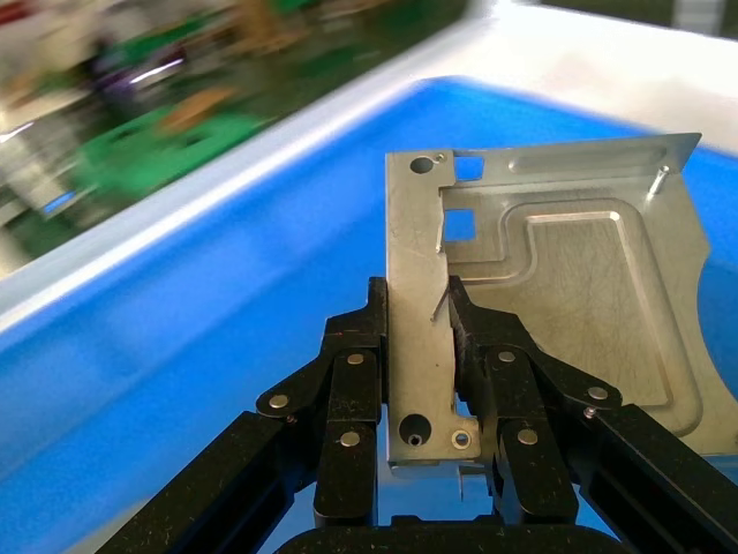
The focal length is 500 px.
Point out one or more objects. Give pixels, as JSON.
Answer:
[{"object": "blue bin", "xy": [122, 346]}]

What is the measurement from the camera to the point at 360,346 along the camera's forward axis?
129 mm

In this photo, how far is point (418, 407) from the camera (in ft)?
0.470

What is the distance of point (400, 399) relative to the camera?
14.4 centimetres

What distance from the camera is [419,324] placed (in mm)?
157

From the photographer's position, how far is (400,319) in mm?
159
